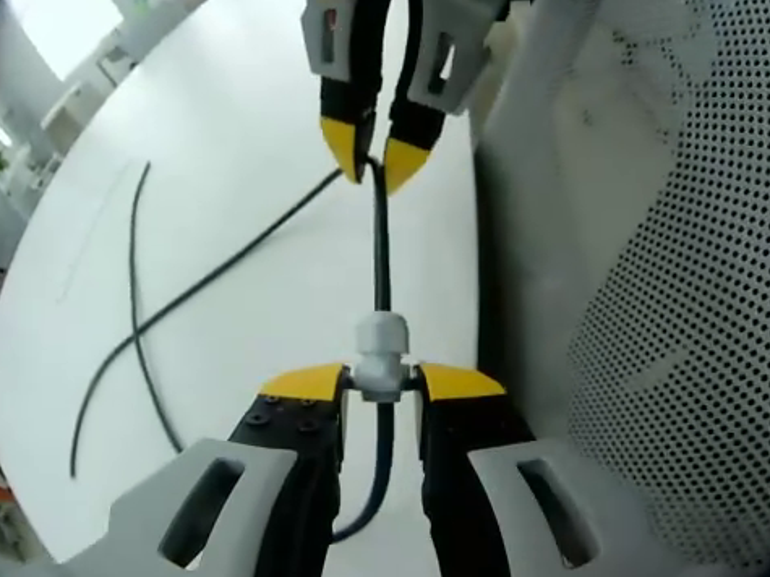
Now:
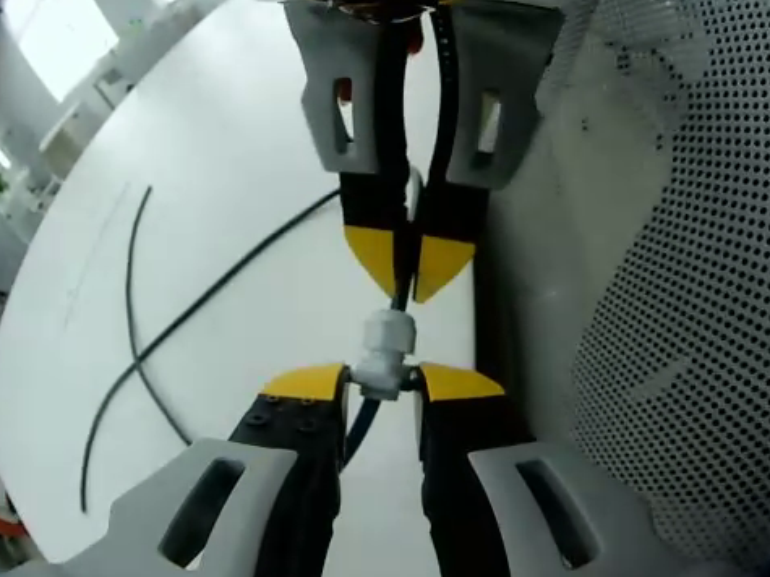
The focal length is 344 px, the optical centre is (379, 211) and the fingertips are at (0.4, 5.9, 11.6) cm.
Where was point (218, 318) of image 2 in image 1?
[221, 292]
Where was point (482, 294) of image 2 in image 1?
[485, 276]
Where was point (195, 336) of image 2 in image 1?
[199, 311]
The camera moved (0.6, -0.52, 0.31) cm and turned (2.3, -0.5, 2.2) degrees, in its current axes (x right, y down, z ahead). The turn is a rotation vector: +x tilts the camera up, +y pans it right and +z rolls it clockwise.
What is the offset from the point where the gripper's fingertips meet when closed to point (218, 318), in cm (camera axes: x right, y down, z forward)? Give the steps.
Match in image 1: (221, 292)
Lens distortion: too large to triangulate
Depth ≈ 26.7 cm
Right of the camera ≈ -14.2 cm
Down from the camera ≈ 9.4 cm
Offset = (right, down, depth) - fingertips = (-14.2, 9.4, 26.7) - (0.4, 5.9, 11.6) = (-14.6, 3.5, 15.1) cm
Between the fingers? no
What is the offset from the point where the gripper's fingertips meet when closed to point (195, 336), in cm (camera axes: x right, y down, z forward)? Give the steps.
Match in image 1: (199, 311)
Lens distortion: large, but it mostly cancels out here
Without the rotation = (199, 311) rotated by (-2.3, 0.5, -2.2) degrees = (205, 333)
Parallax in x = 205 - 195 = 10 px
Pixels from centre = 205 - 379 = -174 px
Depth = (focal length · move right - pixels from centre · move ahead) / parallax = (344 · 0.6 - (-174) · 0.31) / 10 = (206.4 - (-53.94)) / 10 = 260.34 / 10 = 26.0 cm
Right of the camera ≈ -16.4 cm
Down from the camera ≈ 11.1 cm
Offset = (right, down, depth) - fingertips = (-16.4, 11.1, 26.0) - (0.4, 5.9, 11.6) = (-16.8, 5.2, 14.4) cm
Between the fingers? no
